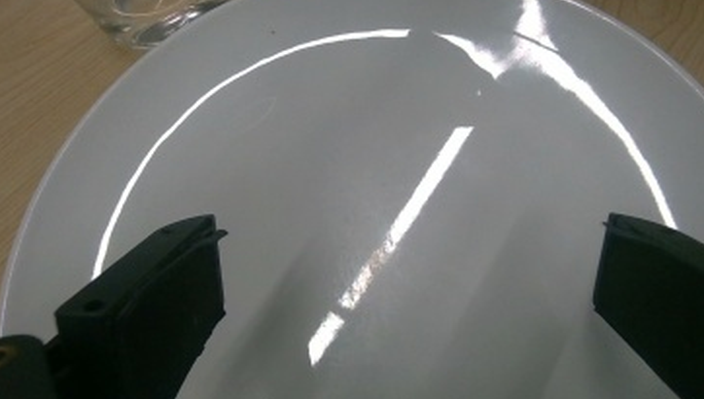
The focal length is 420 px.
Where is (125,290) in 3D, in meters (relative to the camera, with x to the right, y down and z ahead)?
(-0.033, 0.013, 0.062)

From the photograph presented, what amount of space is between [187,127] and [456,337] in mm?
112

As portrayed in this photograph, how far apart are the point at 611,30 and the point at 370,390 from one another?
0.423ft

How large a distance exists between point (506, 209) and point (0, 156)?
192mm

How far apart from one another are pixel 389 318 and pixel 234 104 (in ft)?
0.304

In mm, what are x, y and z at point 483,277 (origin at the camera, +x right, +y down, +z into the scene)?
(38, 22, 120)

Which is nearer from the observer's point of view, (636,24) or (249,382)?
(249,382)

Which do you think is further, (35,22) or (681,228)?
(35,22)

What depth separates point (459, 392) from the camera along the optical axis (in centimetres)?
10.6

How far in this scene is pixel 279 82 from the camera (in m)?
0.156

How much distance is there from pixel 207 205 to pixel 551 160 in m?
0.111

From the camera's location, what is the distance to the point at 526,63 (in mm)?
142

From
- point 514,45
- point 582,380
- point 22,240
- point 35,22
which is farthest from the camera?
point 35,22

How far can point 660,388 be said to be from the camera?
0.095 m

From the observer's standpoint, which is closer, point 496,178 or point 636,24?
point 496,178

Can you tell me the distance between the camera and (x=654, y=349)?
75 millimetres

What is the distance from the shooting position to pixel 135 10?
184 millimetres

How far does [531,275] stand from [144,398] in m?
0.099

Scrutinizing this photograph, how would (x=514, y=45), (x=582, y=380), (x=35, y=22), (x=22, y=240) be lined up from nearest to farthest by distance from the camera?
(x=582, y=380)
(x=22, y=240)
(x=514, y=45)
(x=35, y=22)

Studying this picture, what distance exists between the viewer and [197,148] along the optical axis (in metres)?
0.148

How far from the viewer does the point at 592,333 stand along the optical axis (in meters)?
0.107

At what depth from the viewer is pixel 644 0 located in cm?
16.5

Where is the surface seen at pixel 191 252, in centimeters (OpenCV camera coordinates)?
(-2.9, 1.0, 7.7)
